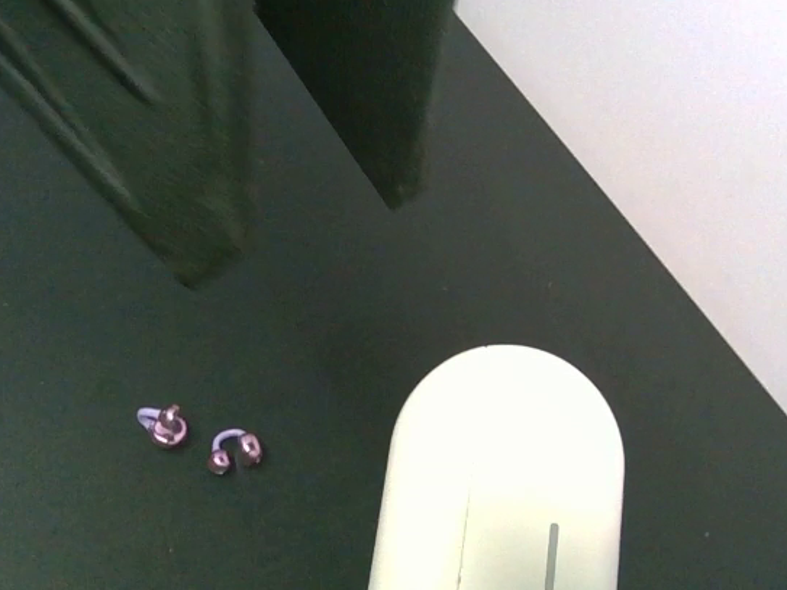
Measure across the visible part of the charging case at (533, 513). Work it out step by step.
Physical size ≈ 3.8 cm
Opposite edges: (381, 504), (620, 519)
Size in the image = √((620 - 381)² + (519 - 504)²) = 239 px
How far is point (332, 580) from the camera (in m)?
0.34
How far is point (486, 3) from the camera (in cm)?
80.6
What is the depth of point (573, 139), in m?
0.77
